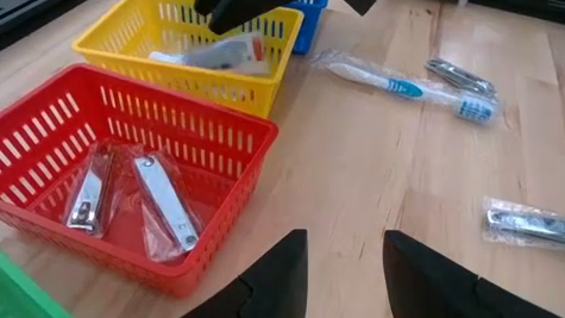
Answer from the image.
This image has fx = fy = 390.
Question: Which of the spot at pixel (478, 26) and the spot at pixel (439, 162) is at the greater distance from the camera?
Answer: The spot at pixel (478, 26)

Question: What's the range from the camera to the spot at pixel (437, 162)?
Answer: Roughly 11.9 inches

Question: From where the camera sits, does the spot at pixel (483, 137) lie nearer than the spot at pixel (332, 274)?
Answer: Nope

